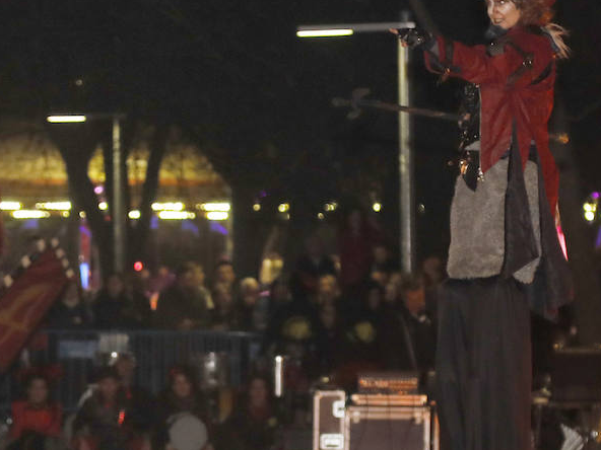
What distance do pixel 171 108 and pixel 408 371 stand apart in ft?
56.4

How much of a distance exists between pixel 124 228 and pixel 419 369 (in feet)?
64.9

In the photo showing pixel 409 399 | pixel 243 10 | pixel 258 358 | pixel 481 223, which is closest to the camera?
pixel 481 223

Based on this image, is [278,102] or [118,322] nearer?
[118,322]

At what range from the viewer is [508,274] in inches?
306

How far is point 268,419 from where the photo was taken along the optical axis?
1881cm

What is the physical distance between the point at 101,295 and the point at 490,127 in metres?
14.5

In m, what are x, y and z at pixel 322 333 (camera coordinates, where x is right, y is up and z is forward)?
(0.20, -0.99, 19.82)

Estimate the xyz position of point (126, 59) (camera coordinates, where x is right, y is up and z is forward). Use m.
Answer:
(-2.62, 2.50, 33.08)

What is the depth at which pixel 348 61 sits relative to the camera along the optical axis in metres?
30.7

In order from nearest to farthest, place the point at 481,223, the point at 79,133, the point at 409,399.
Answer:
the point at 481,223 < the point at 409,399 < the point at 79,133

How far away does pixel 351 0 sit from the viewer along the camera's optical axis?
30.5 meters

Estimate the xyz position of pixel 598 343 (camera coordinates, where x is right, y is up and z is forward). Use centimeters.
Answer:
(320, -127, 2324)

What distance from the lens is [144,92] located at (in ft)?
109

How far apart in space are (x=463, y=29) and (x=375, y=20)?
6.89 feet

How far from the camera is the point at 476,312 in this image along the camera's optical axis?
7.82 m

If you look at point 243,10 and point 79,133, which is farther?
point 79,133

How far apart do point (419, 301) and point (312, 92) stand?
1467cm

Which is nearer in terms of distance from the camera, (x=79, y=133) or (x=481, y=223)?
(x=481, y=223)

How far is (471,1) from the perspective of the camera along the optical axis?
27.9m

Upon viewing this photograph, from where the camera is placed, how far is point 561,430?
653 inches

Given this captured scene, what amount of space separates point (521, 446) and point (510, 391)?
0.22 m

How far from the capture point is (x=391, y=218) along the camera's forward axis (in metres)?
35.1
